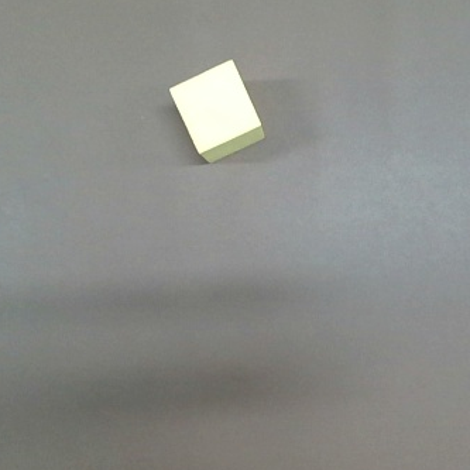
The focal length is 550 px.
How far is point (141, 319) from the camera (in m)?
0.552
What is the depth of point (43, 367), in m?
0.558
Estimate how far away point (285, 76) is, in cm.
52.4
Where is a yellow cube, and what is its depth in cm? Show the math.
Position in the image: (213, 102)
Endpoints: (200, 75), (236, 150)
Size in pixels = sqrt((236 - 200)**2 + (150 - 75)**2) = 83 px
Physical size ~ 7.0 cm
Distance from the camera = focal length * physical size / size in pixels = 550 * 7.0 / 83 = 46.4 cm
